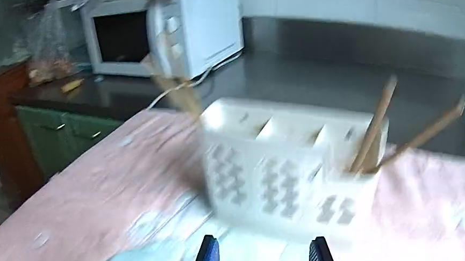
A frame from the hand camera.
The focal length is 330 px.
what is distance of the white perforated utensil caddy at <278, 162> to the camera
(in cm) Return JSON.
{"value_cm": 32.6}
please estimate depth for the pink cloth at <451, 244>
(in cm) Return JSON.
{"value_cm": 35.9}
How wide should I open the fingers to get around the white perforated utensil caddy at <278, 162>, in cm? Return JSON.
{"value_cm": 18.9}
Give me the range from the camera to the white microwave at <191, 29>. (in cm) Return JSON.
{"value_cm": 80.9}
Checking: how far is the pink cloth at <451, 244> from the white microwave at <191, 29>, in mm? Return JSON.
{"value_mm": 766}
